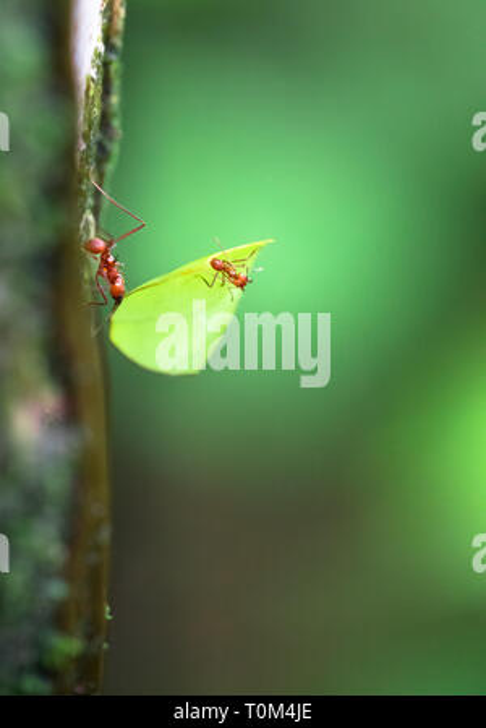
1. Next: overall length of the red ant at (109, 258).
0.5 inches or so.
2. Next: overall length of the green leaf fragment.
0.7 inches or so.
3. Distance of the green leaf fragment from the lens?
Roughly 4.2 inches.
